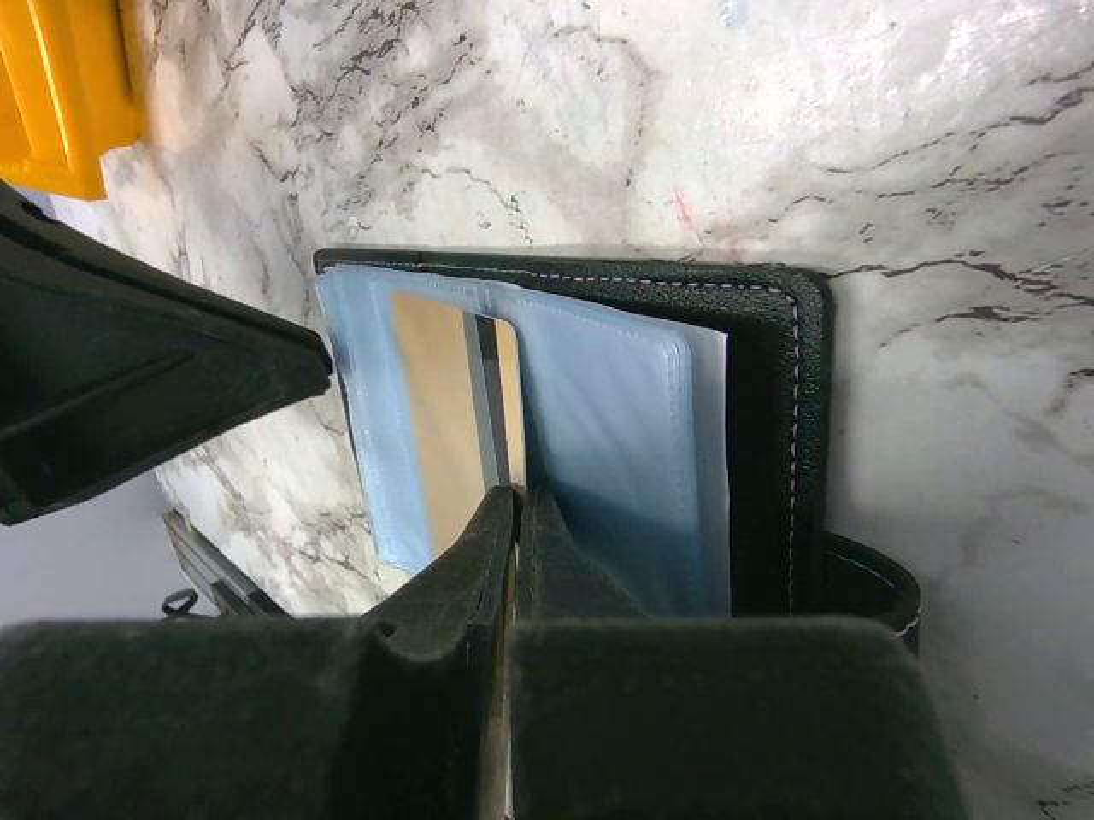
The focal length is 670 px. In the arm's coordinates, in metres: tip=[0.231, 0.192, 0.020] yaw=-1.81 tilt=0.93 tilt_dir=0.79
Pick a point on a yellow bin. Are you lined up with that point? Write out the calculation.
Yellow bin: pixel (70, 103)
Spot straight below the gripper: (555, 487)
Error right in the image ≈ -0.249 m
Error up in the image ≈ 0.080 m
Image right, in the arm's axes = (cos(yaw), sin(yaw)) = (cos(-1.81), sin(-1.81)) = (-0.237, -0.972)
Image up, in the arm's axes = (-sin(yaw), cos(yaw)) = (0.972, -0.237)
Move = error right * image right + error up * image up = -0.249 * (-0.237, -0.972) + 0.080 * (0.972, -0.237) = (0.137, 0.223) m
Goal = tip + move = (0.231, 0.192) + (0.137, 0.223) = (0.368, 0.415) m
Length of the move = sqrt(0.137^2 + 0.223^2) = 0.262 m
Lined up (within 0.02 m)? 0.262 >= 0.02, so no
